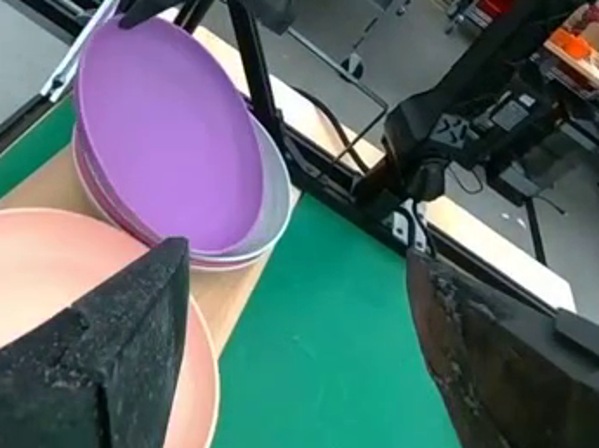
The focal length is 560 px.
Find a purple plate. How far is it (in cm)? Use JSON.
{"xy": [165, 120], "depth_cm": 47.1}
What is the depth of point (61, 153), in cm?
44.5
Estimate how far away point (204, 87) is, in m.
0.505
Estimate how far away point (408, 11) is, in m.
3.798
